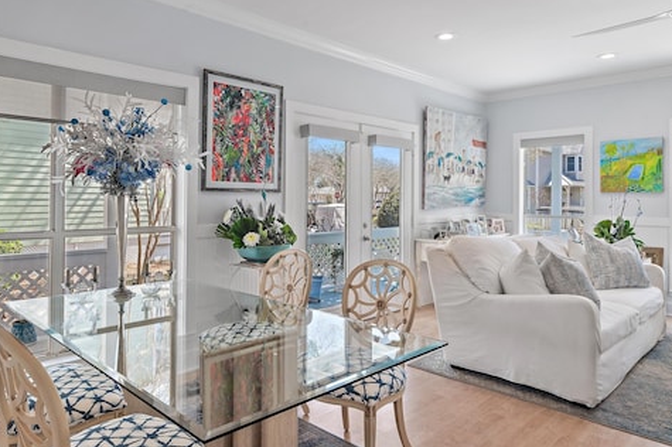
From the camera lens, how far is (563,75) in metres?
5.49

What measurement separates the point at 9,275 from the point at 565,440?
3.11 meters

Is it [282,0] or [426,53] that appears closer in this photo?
[282,0]

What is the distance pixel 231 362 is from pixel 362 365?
413 mm

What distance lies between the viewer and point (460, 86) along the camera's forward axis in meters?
6.00

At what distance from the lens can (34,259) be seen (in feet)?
9.57

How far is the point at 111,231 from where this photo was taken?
3168 mm

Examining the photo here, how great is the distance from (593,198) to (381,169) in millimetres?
2559

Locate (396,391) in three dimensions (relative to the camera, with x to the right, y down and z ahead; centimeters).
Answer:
(26, 71, 216)

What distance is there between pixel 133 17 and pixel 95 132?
4.55ft

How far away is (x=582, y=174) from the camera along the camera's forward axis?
231 inches

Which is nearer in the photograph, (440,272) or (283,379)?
(283,379)

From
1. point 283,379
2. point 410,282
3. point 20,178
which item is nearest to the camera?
point 283,379

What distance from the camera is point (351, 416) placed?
2822 millimetres

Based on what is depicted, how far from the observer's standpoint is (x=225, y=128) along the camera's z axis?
3.67 m

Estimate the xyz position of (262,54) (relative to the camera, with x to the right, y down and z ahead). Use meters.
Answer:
(-0.58, -1.33, 3.90)

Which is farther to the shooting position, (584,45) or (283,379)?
(584,45)

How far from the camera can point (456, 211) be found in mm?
6072

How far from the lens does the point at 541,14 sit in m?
3.65

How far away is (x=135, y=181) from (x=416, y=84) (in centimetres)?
391

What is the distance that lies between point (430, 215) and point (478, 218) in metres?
0.97

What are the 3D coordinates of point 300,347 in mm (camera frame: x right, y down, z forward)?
(-122, 424, 1738)

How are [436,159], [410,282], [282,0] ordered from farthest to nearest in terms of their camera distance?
[436,159], [282,0], [410,282]
